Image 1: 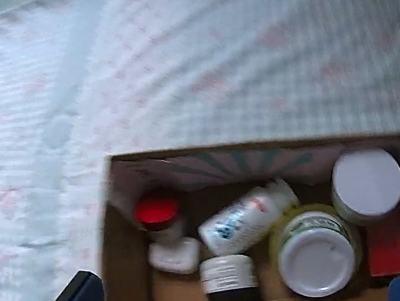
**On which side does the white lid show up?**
right

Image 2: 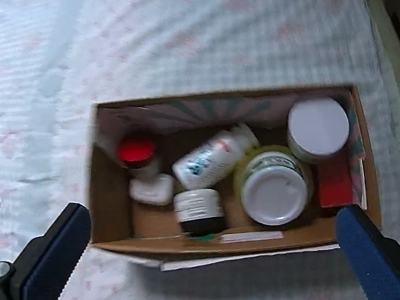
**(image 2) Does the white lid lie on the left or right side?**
right

